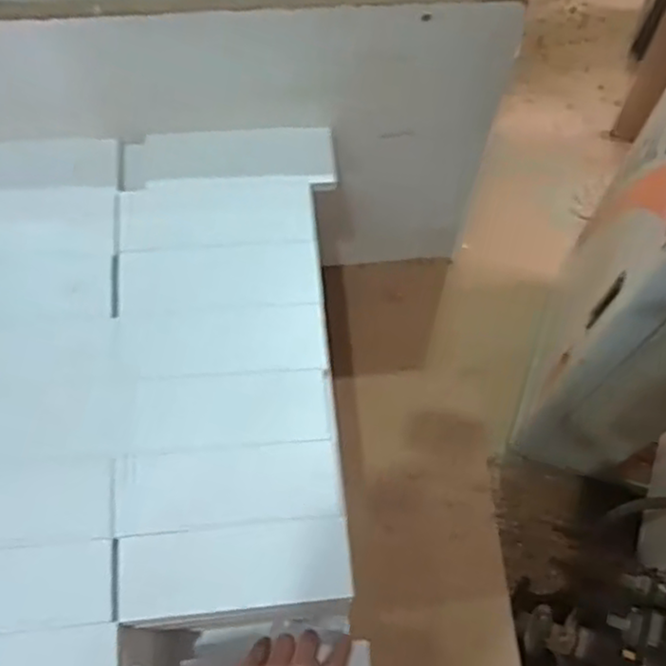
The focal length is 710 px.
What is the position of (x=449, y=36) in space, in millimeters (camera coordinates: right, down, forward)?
(102, -249, 639)

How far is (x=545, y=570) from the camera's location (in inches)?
47.91

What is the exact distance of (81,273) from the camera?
60.8 cm

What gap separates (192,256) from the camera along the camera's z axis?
2.036 feet

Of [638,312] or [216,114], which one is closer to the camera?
[216,114]

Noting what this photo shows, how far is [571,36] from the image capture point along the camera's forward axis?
74.15 inches

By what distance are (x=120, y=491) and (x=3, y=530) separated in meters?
0.088

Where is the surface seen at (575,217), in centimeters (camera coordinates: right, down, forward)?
(55.9, -25.2, 164.2)

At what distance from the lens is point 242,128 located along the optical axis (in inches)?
27.24

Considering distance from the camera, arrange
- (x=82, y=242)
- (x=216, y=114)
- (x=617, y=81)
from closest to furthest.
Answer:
(x=82, y=242) → (x=216, y=114) → (x=617, y=81)

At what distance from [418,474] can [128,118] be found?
450 mm

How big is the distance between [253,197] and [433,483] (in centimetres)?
35.0

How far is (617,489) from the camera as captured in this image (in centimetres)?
129.7

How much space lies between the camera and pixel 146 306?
1.964 feet

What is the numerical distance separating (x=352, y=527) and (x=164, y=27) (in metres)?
0.506

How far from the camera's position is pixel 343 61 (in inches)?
26.07

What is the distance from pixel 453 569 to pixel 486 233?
1.183 m

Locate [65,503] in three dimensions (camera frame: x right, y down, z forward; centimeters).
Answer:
(-20.0, 13.1, 52.7)

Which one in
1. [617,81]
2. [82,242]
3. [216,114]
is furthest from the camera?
[617,81]

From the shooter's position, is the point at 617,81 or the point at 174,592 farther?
the point at 617,81

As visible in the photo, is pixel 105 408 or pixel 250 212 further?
pixel 250 212

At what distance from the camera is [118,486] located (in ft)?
1.750

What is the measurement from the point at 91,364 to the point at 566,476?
3.462 ft
